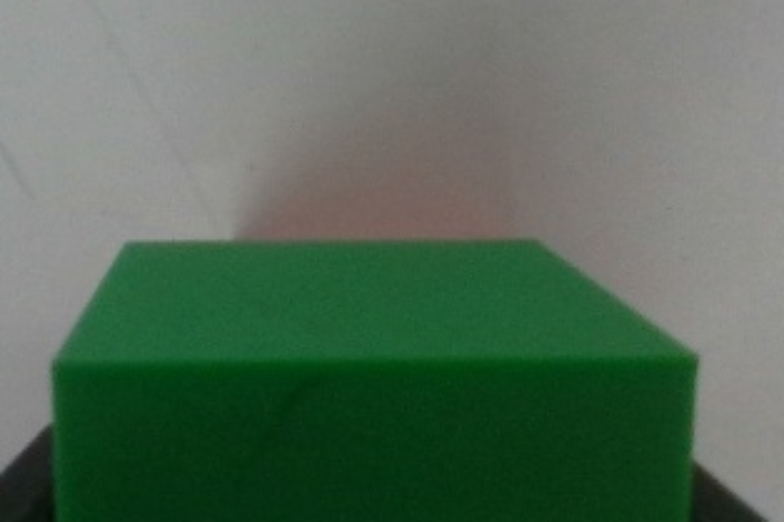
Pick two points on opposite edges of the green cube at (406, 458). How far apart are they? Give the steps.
Real span ≈ 5.6 cm
Edges: (53, 458), (690, 458)
Span in the image = 690 - 53 = 637 px
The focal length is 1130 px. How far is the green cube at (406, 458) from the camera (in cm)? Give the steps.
Distance from the camera = focal length * real span / span in the image = 1130 * 5.6 / 637 = 9.9 cm
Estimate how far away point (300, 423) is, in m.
0.098
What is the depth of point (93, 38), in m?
0.189
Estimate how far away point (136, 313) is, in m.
0.119
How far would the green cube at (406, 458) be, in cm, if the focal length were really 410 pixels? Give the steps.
Distance from the camera = focal length * real span / span in the image = 410 * 5.6 / 637 = 3.6 cm
